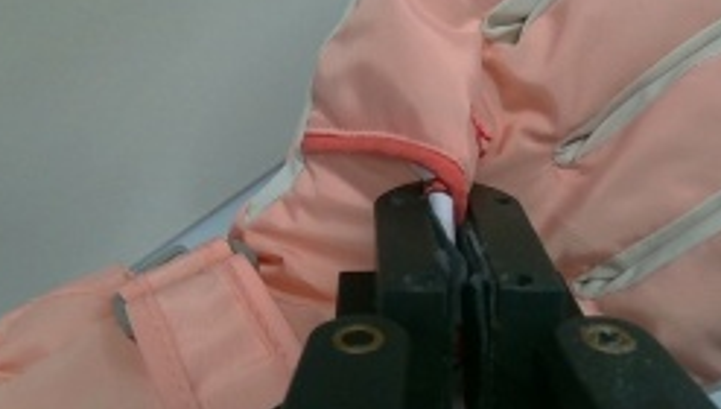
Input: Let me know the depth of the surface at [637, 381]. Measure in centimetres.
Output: 6.1
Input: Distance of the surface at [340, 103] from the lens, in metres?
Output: 0.116
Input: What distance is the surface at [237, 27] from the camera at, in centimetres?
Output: 18.9
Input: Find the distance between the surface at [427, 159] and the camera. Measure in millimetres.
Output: 102
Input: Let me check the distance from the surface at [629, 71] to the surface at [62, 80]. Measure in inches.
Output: 5.3
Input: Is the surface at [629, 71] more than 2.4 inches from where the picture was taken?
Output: Yep.
